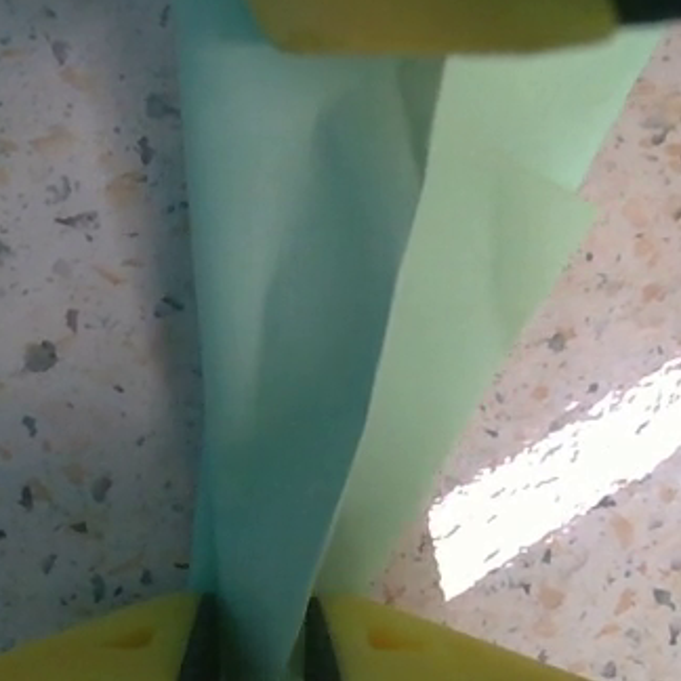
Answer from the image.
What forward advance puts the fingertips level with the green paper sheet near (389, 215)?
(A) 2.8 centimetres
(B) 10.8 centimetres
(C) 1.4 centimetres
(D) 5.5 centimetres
(C) 1.4 centimetres

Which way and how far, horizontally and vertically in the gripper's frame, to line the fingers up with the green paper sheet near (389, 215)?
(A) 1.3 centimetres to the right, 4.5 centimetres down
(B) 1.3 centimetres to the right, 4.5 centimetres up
(B) 1.3 centimetres to the right, 4.5 centimetres up

